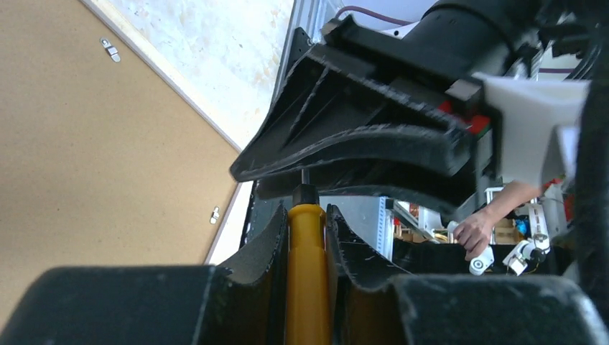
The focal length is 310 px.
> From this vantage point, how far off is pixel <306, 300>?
Pixel <306, 300> is at a depth of 9.3 cm.
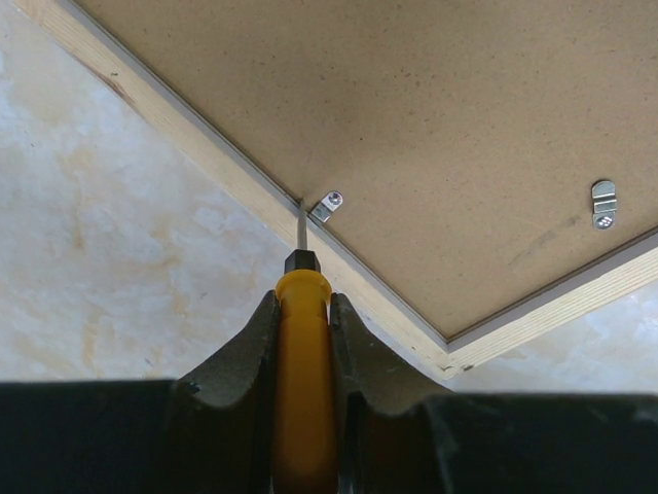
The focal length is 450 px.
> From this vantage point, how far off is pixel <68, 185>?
Pixel <68, 185> is at a depth of 24.1 cm.
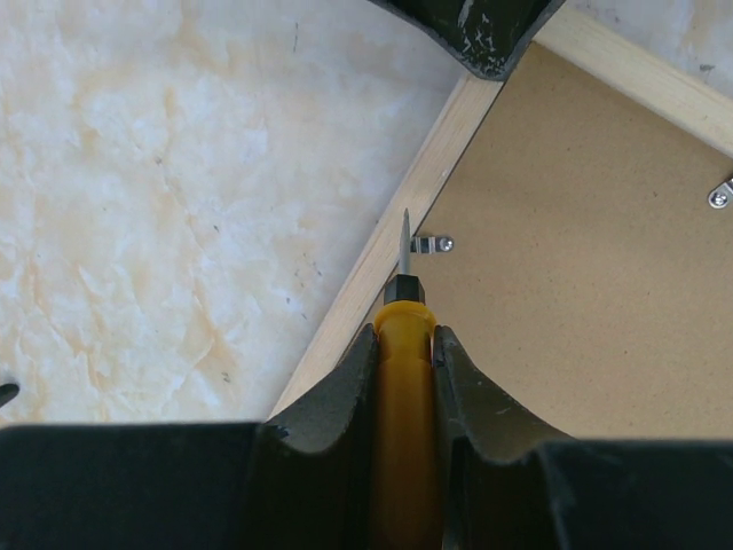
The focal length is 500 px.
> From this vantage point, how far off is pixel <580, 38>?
Pixel <580, 38> is at a depth of 17.5 cm.
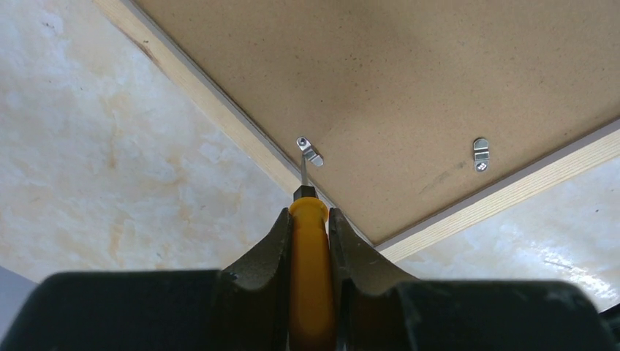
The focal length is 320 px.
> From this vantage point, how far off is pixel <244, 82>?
Pixel <244, 82> is at a depth of 20.2 cm.
